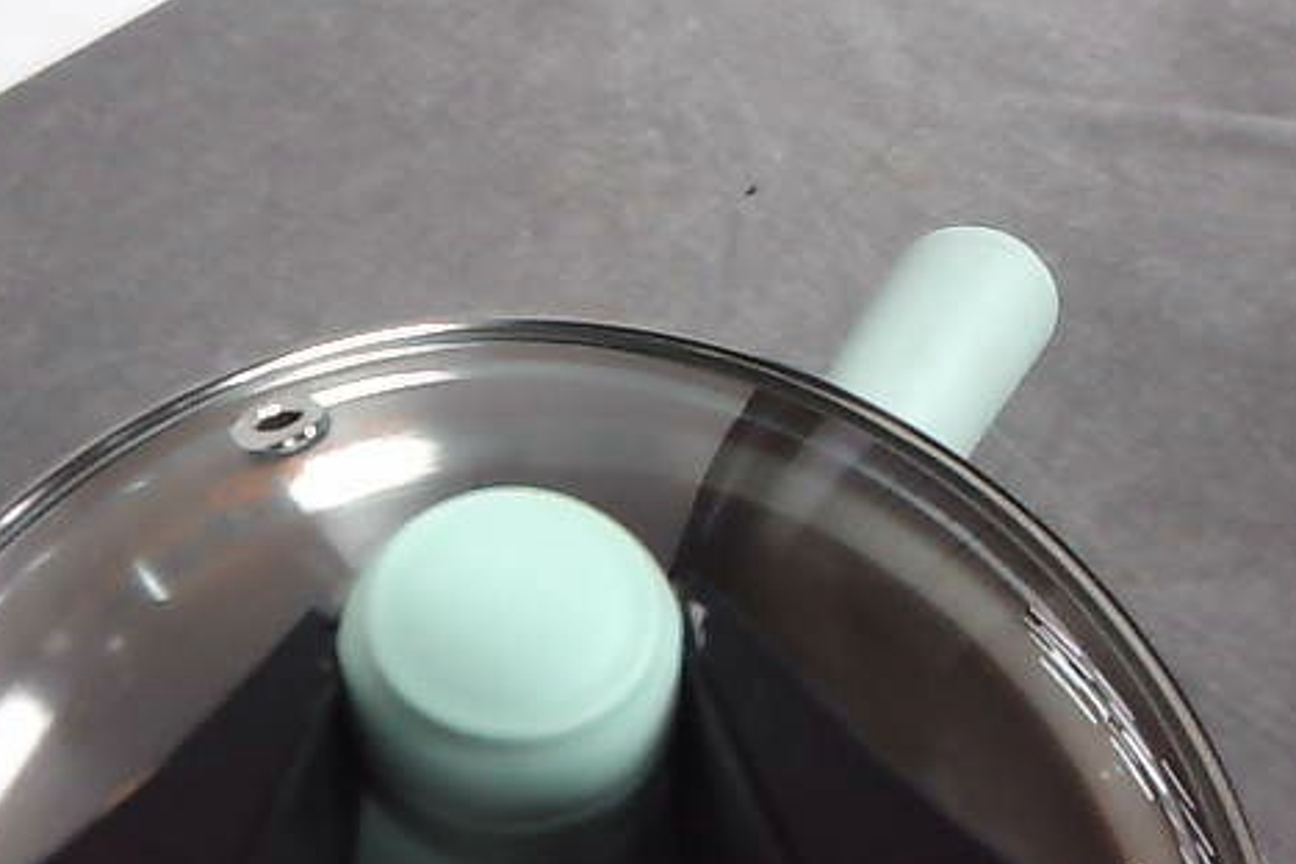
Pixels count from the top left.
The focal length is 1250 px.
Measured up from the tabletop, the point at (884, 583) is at 0.14 m.
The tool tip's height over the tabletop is 0.18 m.
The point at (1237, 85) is 0.00 m above the tabletop.
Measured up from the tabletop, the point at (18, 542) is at 0.15 m.
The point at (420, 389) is 0.14 m above the tabletop.
